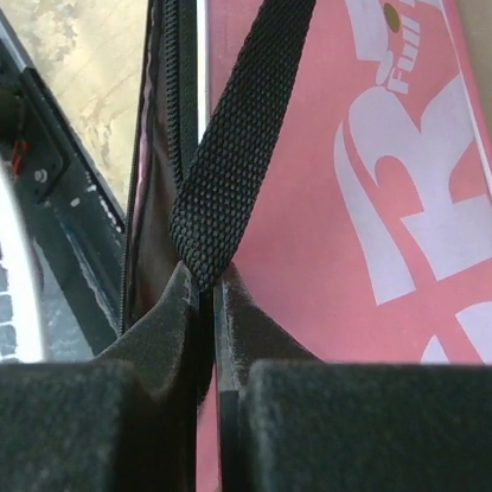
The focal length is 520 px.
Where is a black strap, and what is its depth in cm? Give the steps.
Pixel: (227, 172)
Edges: (225, 90), (285, 112)
Size in the image = sqrt((285 - 225)^2 + (112 - 90)^2) = 64 px
Real size: about 1.6 cm
Depth = focal length * real size / size in the image = 520 * 1.6 / 64 = 13.0 cm
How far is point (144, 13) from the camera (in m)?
0.448
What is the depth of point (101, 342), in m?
0.499
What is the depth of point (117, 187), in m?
0.483
